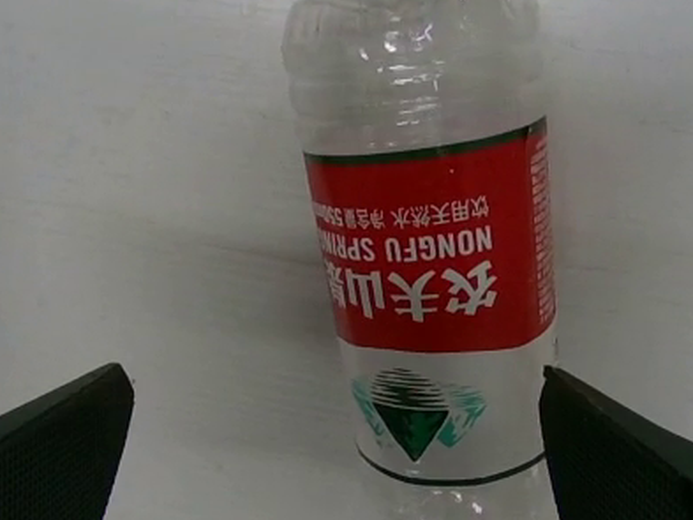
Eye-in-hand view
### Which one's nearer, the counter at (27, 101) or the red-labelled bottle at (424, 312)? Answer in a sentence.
It's the red-labelled bottle.

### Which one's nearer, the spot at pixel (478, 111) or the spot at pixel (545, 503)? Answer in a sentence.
It's the spot at pixel (478, 111).

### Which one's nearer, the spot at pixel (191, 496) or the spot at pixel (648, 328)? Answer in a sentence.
It's the spot at pixel (648, 328).

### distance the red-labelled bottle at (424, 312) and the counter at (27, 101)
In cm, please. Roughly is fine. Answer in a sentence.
They're about 15 centimetres apart.

